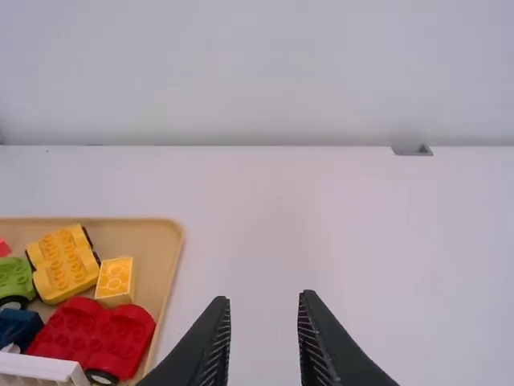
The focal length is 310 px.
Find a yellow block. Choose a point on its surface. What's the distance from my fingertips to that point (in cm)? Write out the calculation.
Where the fingertips would meet: pixel (265, 310), depth ≈ 9.5 cm
Yellow block: pixel (116, 278), depth ≈ 31.3 cm
Ahead = object depth - fingertip depth = 31.3 - 9.5 = 21.8 cm
Right of the fingertips ≈ -14.9 cm
Down from the fingertips ≈ 4.8 cm
Total distance = sqrt(ahead^2 + right^2 + down^2) = sqrt(21.8^2 + (-14.9)^2 + 4.8^2) = 26.8 cm
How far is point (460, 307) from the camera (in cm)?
31.6
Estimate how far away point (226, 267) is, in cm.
35.6
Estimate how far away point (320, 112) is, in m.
0.55
